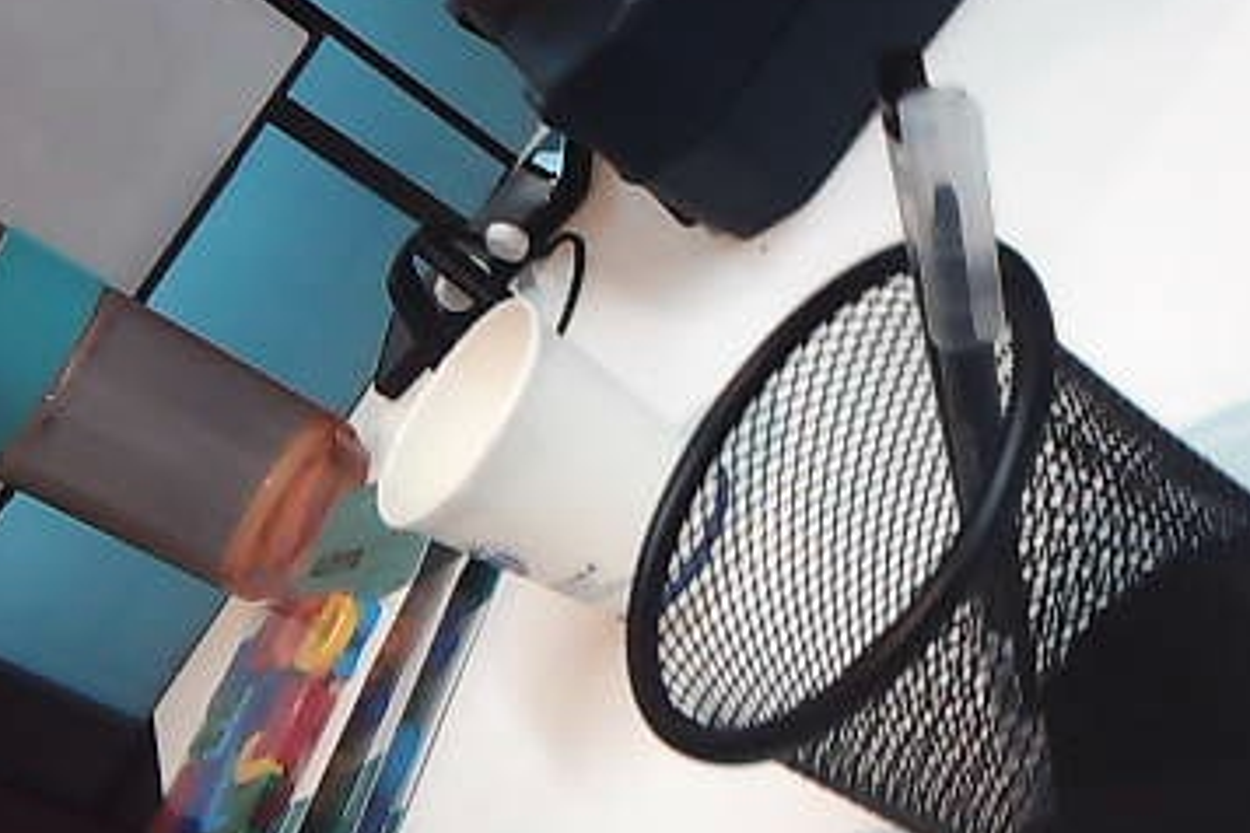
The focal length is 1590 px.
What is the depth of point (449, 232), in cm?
71.9
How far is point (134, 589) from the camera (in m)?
2.877
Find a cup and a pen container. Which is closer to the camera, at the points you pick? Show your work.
Cup: pixel (526, 456), depth ≈ 40.6 cm
Pen container: pixel (1101, 677), depth ≈ 23.3 cm
Depths: 23.3 < 40.6
Answer: pen container
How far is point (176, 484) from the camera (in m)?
0.735
